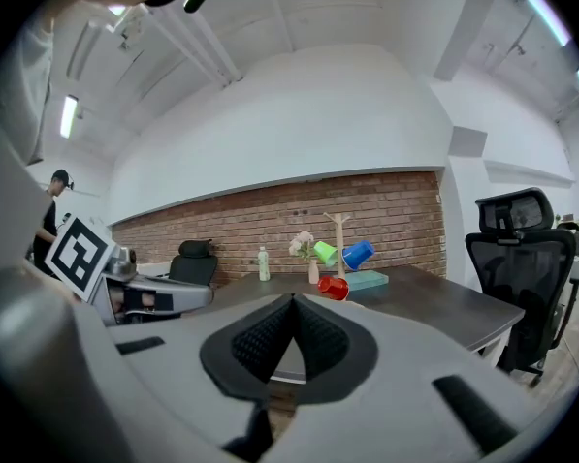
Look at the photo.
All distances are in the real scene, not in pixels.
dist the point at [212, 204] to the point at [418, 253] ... 176 cm.
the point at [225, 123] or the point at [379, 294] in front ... The point at [379, 294].
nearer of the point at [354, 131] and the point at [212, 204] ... The point at [354, 131].
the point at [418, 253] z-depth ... 84 cm.
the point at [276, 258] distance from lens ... 111 cm.
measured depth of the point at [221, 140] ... 112 cm.
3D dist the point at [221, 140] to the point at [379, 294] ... 159 cm.
